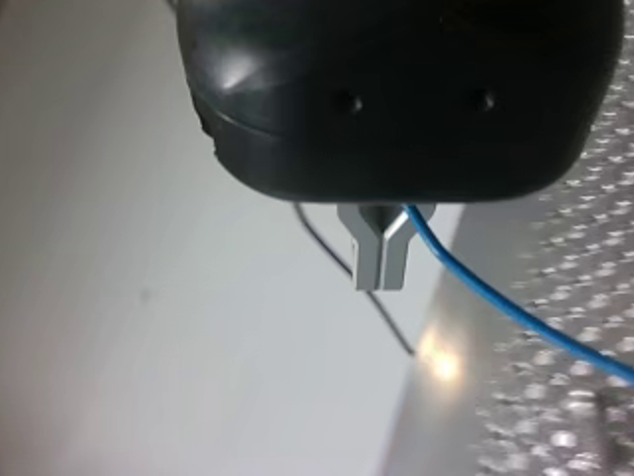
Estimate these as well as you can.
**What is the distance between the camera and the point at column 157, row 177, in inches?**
Its depth is about 61 inches.

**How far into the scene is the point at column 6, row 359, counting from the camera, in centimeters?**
The point at column 6, row 359 sits about 149 centimeters away.

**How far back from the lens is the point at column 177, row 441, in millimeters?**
Close to 1205 millimeters.

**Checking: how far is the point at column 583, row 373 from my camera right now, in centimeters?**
That's 33 centimeters.

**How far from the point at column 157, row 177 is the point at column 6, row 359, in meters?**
Roughly 0.58 meters in a straight line.

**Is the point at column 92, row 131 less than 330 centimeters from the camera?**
Yes

